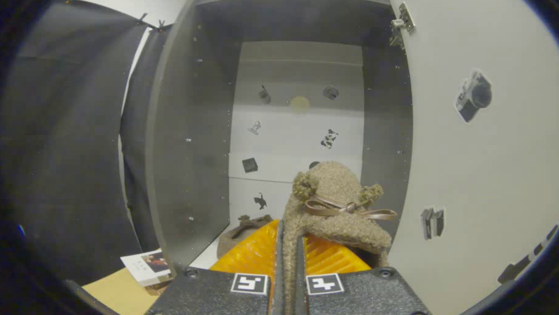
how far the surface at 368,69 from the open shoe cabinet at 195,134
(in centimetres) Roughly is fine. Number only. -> 43
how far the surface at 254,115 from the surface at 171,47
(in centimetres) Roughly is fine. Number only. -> 30
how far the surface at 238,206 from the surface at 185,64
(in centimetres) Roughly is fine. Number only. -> 42
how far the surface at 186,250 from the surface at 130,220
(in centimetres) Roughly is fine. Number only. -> 84
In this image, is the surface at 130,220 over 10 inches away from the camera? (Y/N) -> Y
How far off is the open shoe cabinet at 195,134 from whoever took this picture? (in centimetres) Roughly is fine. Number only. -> 34
